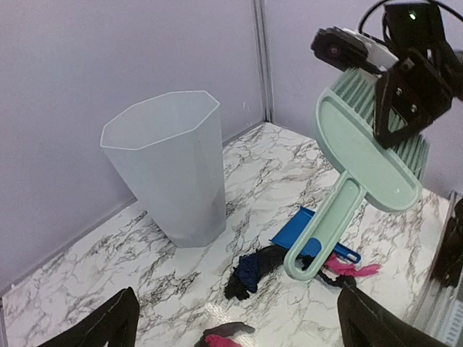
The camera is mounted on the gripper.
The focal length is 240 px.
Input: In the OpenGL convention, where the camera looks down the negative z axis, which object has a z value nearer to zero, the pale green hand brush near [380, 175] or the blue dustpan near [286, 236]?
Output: the pale green hand brush
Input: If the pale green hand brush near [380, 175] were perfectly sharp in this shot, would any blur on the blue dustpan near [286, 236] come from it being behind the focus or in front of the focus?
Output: behind the focus
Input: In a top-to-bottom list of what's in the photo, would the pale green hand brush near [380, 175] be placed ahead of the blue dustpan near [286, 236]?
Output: yes
